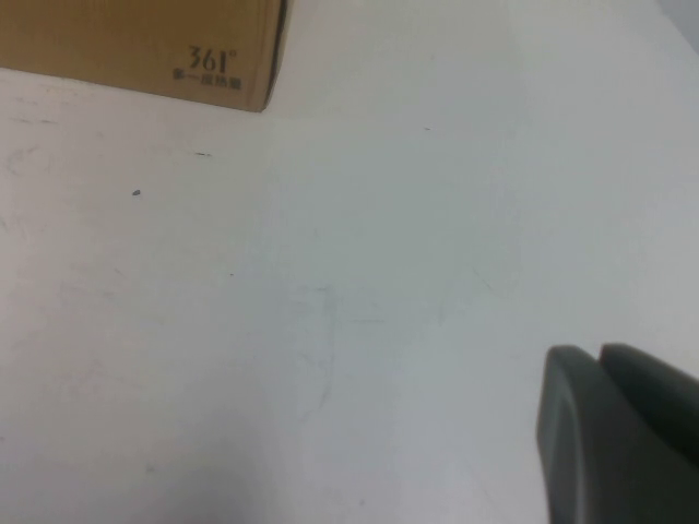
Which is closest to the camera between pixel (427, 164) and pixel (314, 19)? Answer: pixel (427, 164)
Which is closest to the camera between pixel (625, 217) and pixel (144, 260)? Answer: pixel (144, 260)
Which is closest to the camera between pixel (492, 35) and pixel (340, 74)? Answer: pixel (340, 74)
